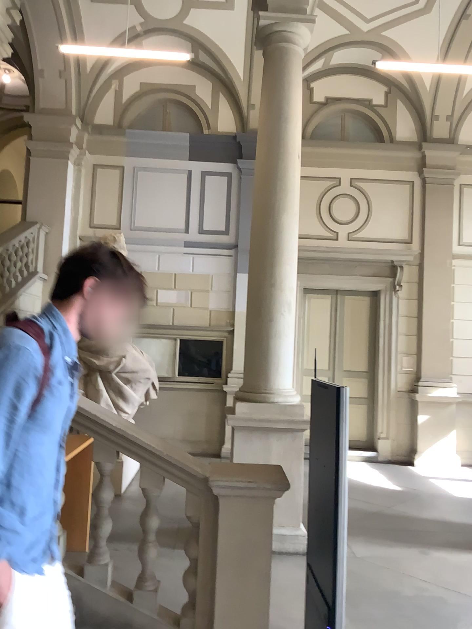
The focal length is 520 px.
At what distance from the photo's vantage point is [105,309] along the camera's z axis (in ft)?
4.86

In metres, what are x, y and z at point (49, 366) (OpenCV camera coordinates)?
(-0.48, 0.15, 1.36)

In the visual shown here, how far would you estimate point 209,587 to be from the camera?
2.85 meters

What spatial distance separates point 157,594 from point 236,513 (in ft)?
6.06

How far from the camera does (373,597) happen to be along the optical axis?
13.9ft

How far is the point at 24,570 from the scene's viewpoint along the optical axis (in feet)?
4.62

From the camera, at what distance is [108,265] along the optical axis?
1.47m

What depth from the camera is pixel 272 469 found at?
2.97 metres

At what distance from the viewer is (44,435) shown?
1.39m

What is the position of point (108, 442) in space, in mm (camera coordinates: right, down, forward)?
(-704, 748, 2912)

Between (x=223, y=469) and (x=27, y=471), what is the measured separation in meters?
1.76

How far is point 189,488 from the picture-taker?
115 inches

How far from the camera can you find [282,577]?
4312mm

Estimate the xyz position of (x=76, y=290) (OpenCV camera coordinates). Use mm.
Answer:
(-434, -48, 1432)
